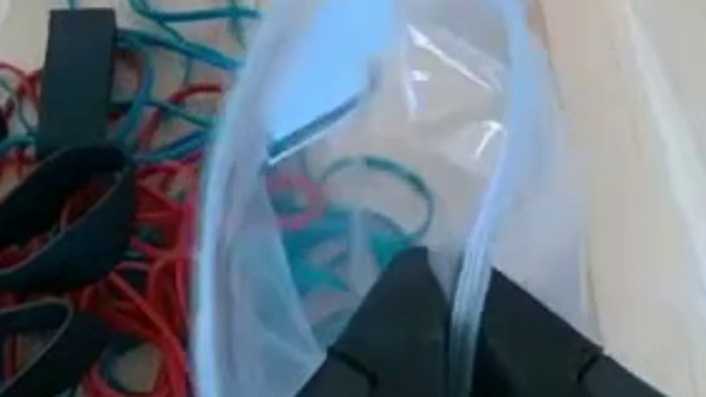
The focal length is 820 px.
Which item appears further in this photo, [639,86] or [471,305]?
[639,86]

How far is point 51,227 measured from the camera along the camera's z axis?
0.231 m

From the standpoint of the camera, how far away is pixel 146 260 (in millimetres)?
232

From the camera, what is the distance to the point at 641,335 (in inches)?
9.59

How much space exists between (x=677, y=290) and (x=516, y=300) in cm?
18.1

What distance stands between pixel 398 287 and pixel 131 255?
6.14 inches

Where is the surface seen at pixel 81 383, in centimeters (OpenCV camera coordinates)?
(-7.4, 5.0, 22.6)

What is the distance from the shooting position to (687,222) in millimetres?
257

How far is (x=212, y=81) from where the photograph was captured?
277mm

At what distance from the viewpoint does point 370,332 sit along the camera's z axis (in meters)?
0.079

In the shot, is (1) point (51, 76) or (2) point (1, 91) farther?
(2) point (1, 91)

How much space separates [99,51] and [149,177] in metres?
0.047

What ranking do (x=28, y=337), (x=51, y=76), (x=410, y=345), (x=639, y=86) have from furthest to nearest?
(x=639, y=86) → (x=51, y=76) → (x=28, y=337) → (x=410, y=345)

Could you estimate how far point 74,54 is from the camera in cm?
25.7

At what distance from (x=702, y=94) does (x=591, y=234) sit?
67 millimetres

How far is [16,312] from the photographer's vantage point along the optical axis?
212mm

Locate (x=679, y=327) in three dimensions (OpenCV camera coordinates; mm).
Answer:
(98, 39, 244)

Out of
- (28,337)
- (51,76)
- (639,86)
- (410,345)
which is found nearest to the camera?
(410,345)

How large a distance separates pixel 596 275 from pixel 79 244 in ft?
0.497

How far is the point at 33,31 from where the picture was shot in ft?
0.945

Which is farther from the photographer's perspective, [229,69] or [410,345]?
[229,69]

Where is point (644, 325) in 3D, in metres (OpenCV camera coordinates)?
(0.088, 0.038, 0.245)

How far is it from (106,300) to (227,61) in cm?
9.4
